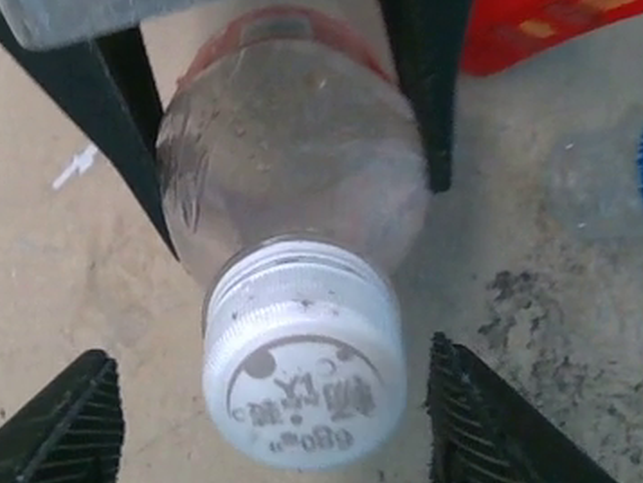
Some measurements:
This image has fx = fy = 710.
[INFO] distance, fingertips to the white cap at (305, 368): 0.2 inches
